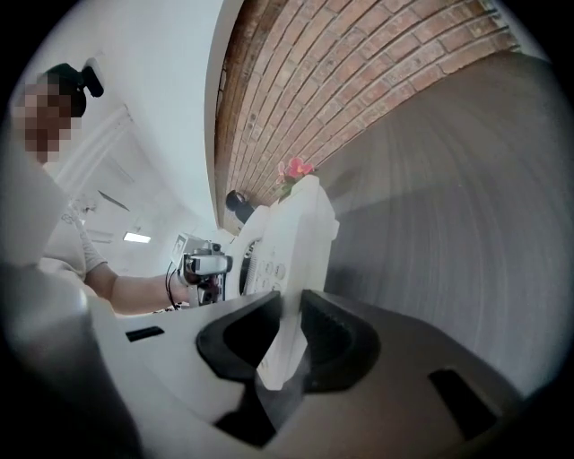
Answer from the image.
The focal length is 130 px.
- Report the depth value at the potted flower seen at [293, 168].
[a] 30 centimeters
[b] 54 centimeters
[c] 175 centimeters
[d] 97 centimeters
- [a]
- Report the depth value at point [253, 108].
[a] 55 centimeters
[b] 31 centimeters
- [a]
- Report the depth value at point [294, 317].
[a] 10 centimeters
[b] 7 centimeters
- [a]
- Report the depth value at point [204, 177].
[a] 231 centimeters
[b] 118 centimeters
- [b]
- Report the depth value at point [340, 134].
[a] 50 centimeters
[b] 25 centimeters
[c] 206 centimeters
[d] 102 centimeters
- [a]
